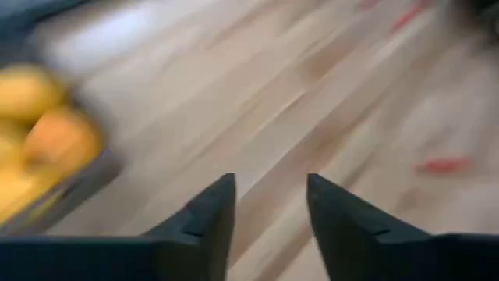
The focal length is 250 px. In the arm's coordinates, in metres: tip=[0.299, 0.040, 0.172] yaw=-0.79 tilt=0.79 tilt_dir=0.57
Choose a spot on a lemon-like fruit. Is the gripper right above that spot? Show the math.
Lemon-like fruit: at (32, 93)
Going straight down, the gripper lands at: (225, 228)
Error right in the image ≈ -0.191 m
Error up in the image ≈ 0.109 m
Image right, in the arm's axes = (cos(yaw), sin(yaw)) = (cos(-0.79), sin(-0.79)) = (0.704, -0.710)
Image up, in the arm's axes = (-sin(yaw), cos(yaw)) = (0.710, 0.704)
Move = error right × image right + error up × image up = -0.191 × (0.704, -0.710) + 0.109 × (0.710, 0.704) = (-0.057, 0.212) m
Goal = tip + move = (0.299, 0.040) + (-0.057, 0.212) = (0.242, 0.252) m
Length of the move = √((-0.057)² + 0.212²) = 0.220 m
Lined up (within 0.02 m)? 0.220 ≥ 0.02, so no
